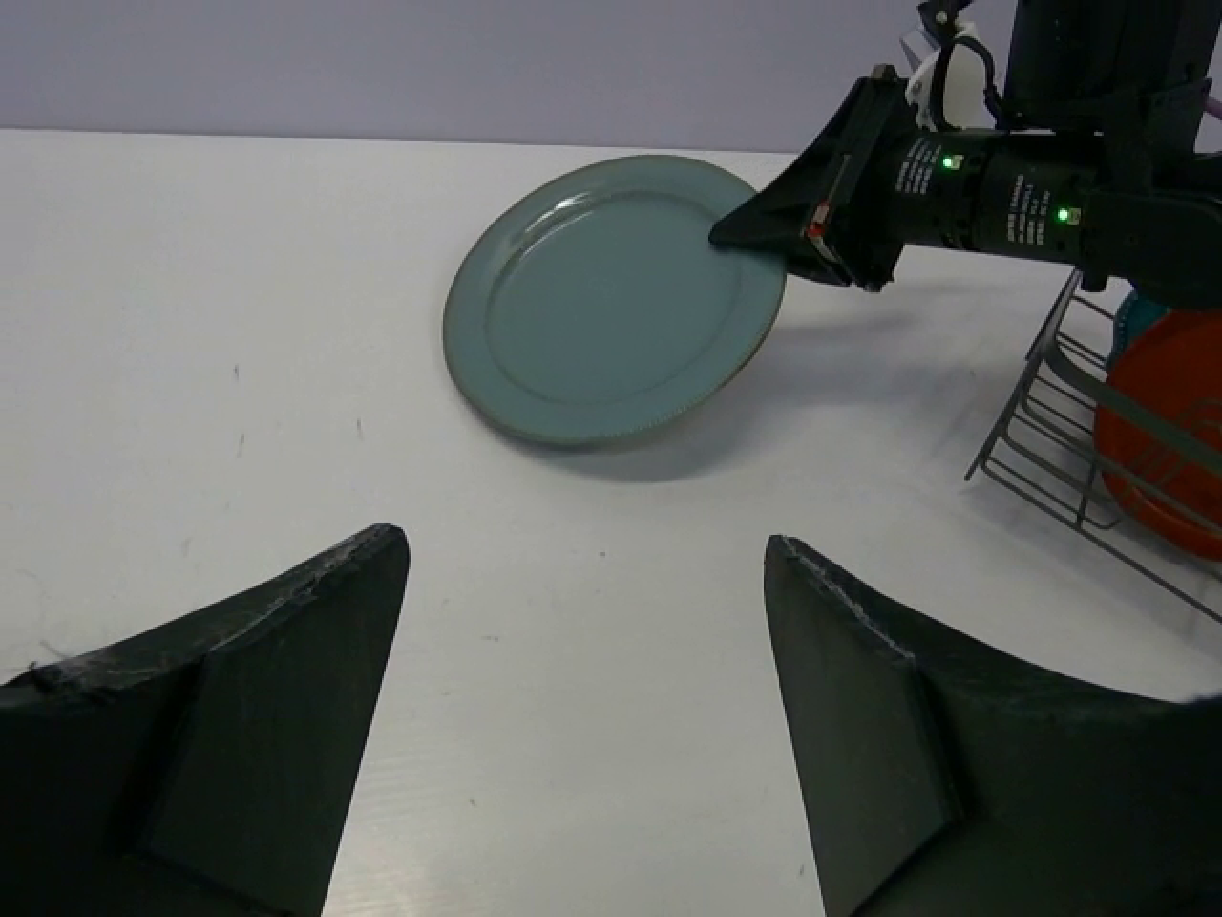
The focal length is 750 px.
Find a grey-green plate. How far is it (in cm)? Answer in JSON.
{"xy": [596, 310], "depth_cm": 47.0}
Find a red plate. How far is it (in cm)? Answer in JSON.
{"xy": [1169, 371], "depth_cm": 44.9}
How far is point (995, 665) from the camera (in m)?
0.082
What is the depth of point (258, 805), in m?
0.091
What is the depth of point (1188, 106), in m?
0.304
